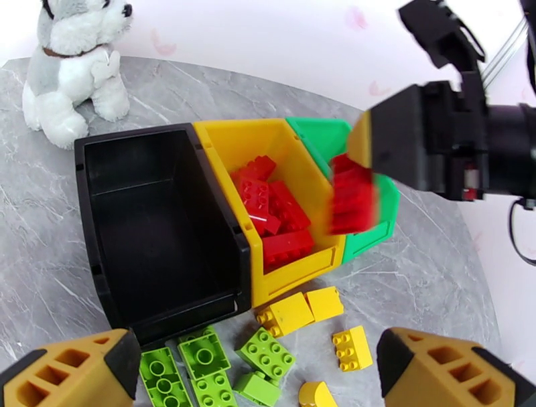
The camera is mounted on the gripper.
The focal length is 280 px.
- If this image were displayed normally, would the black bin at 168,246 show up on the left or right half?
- left
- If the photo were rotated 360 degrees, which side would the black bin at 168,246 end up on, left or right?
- left
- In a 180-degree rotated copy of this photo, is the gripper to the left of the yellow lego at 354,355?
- no
